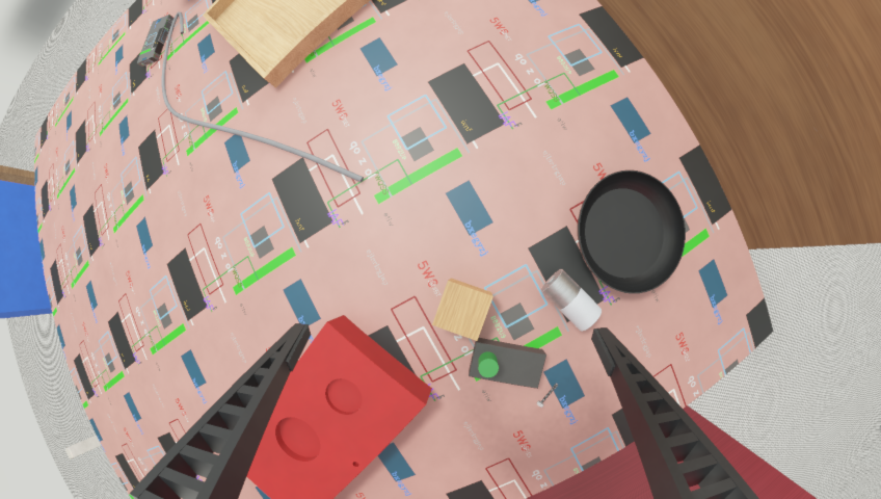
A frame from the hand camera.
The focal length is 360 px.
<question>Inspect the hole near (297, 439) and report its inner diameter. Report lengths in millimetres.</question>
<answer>48 mm.</answer>
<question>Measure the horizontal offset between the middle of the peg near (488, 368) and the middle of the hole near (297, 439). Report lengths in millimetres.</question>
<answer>189 mm.</answer>
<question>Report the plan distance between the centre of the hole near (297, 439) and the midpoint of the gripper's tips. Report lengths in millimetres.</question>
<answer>208 mm.</answer>
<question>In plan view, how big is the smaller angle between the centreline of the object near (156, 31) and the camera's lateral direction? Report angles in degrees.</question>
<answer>86 degrees.</answer>
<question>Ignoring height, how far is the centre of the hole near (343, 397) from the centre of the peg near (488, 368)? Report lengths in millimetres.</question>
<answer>123 mm.</answer>
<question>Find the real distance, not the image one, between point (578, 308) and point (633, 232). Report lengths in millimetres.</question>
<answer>90 mm.</answer>
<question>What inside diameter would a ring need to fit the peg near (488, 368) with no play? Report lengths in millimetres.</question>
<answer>15 mm.</answer>
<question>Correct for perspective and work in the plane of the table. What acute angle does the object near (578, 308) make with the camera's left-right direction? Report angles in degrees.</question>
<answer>44 degrees.</answer>
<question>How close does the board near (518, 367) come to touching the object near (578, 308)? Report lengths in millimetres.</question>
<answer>34 mm.</answer>
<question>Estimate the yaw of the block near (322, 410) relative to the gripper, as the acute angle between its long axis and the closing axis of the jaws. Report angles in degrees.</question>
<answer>52 degrees.</answer>
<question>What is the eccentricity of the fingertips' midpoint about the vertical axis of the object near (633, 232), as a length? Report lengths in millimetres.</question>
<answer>152 mm.</answer>
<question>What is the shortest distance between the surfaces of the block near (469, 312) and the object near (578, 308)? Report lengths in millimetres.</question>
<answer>41 mm.</answer>
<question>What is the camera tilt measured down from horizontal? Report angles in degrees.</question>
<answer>84 degrees.</answer>
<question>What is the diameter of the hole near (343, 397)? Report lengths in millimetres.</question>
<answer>33 mm.</answer>
